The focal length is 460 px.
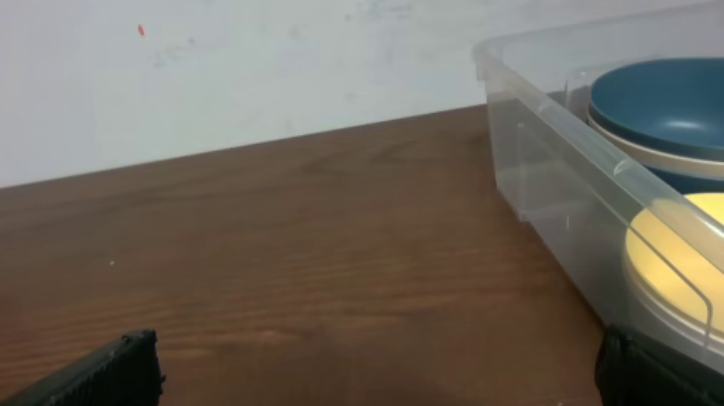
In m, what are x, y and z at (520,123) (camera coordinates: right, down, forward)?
(0.111, -0.056, 0.317)

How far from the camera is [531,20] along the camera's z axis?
0.559m

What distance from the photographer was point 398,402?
10.77 inches

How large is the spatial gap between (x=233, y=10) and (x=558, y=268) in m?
0.442

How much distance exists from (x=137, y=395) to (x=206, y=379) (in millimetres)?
241

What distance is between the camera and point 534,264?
35.2 centimetres

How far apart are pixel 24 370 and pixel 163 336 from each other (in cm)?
10.1

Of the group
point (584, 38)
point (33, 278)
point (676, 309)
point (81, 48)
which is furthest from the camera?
point (81, 48)

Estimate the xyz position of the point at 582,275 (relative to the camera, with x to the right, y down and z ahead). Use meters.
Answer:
(0.147, 0.048, 0.303)

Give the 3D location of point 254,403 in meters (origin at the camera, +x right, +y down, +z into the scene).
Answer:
(-0.066, 0.124, 0.288)

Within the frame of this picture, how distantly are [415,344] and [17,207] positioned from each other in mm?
533

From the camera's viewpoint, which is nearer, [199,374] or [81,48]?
[199,374]

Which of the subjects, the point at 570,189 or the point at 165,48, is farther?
the point at 165,48

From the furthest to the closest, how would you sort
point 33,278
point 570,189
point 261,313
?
1. point 33,278
2. point 261,313
3. point 570,189

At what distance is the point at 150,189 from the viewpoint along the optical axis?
55.5cm

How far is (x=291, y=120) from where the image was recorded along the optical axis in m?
0.605

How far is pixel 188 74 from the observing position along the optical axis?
0.559 metres

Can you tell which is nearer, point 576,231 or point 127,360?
point 127,360

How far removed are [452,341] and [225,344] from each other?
160mm

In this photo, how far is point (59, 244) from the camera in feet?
1.576

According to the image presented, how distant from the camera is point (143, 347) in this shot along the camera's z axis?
0.090 m

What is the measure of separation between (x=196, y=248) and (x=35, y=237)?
207 mm

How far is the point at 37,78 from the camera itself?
0.545 m
